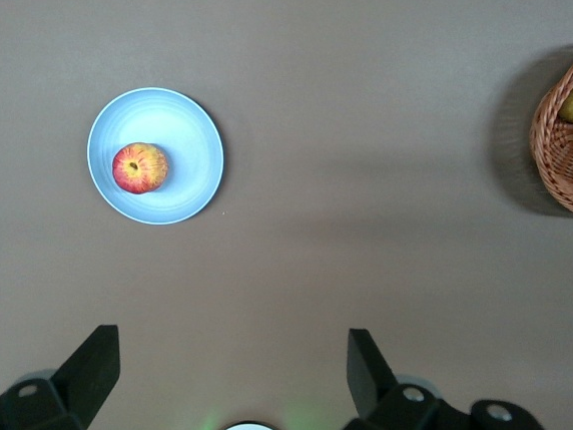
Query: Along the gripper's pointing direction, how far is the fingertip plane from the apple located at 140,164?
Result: Roughly 0.369 meters.
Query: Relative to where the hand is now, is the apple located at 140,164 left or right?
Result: Left.
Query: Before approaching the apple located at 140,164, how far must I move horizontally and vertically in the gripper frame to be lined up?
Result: 0.150 meters left, 0.083 meters up.
